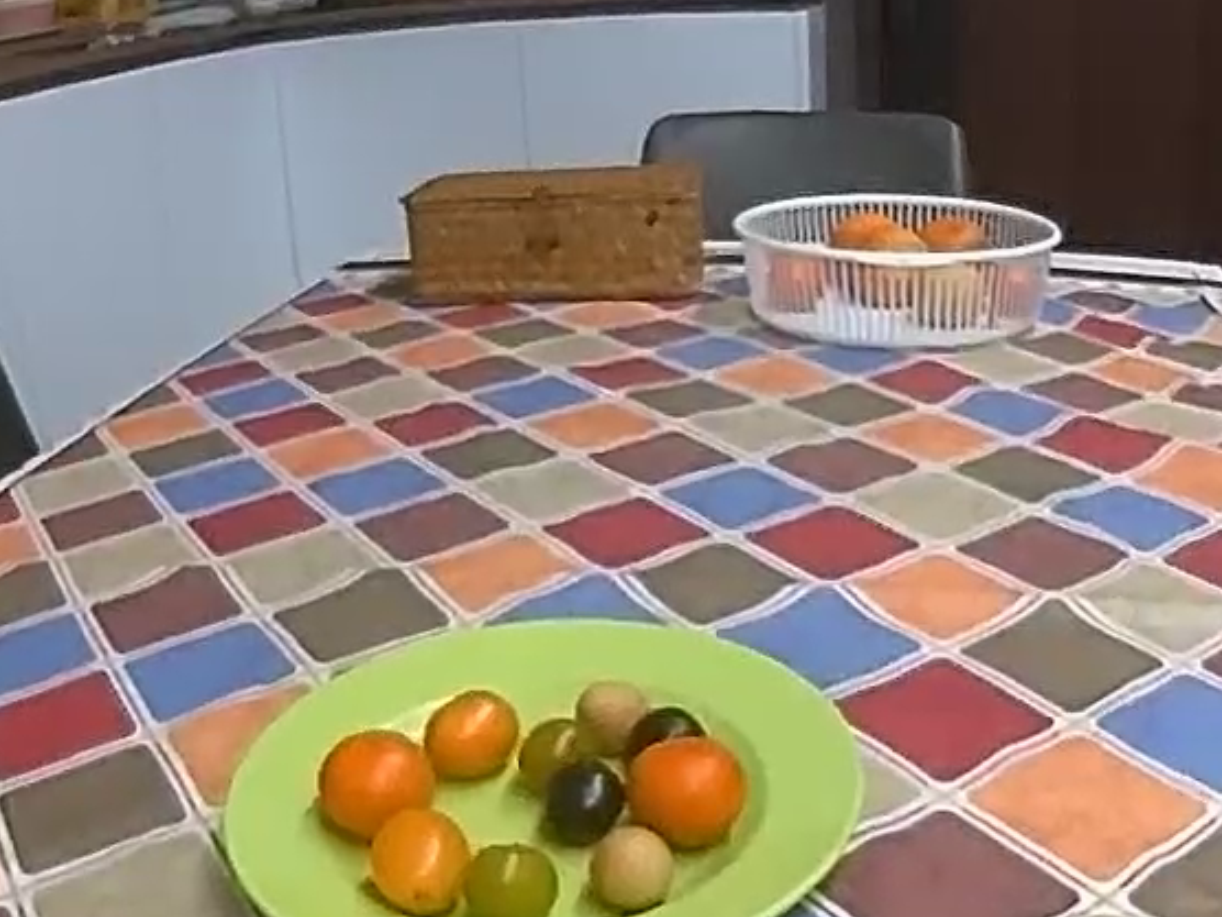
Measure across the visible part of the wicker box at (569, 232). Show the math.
True span: about 25.1 cm
Opposite edges: (410, 235), (700, 231)
Apparent span = sqrt((700 - 410)^2 + (235 - 231)^2) = 290 px
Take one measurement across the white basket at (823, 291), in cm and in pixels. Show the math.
True span: about 23.0 cm
Opposite edges: (746, 263), (1047, 278)
Apparent span = sqrt((1047 - 746)^2 + (278 - 263)^2) = 301 px
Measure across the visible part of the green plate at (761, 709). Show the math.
True span: about 21.5 cm
Opposite edges: (223, 839), (859, 775)
Apparent span = sqrt((859 - 223)^2 + (839 - 775)^2) = 639 px
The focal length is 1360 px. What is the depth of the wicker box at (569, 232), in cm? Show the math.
Distance from the camera = focal length * true span / apparent span = 1360 * 25.1 / 290 = 117.7 cm
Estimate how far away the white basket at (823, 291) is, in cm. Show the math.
Distance from the camera = focal length * true span / apparent span = 1360 * 23.0 / 301 = 103.9 cm
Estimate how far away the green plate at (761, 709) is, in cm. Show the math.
Distance from the camera = focal length * true span / apparent span = 1360 * 21.5 / 639 = 45.8 cm
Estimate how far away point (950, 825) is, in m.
0.458
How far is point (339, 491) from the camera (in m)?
0.758
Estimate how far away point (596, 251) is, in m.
1.112
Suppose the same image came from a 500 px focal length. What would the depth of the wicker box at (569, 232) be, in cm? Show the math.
Distance from the camera = focal length * true span / apparent span = 500 * 25.1 / 290 = 43.3 cm
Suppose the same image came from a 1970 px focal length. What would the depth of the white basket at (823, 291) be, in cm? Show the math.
Distance from the camera = focal length * true span / apparent span = 1970 * 23.0 / 301 = 150.5 cm
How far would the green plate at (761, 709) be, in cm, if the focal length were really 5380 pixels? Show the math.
Distance from the camera = focal length * true span / apparent span = 5380 * 21.5 / 639 = 181.0 cm
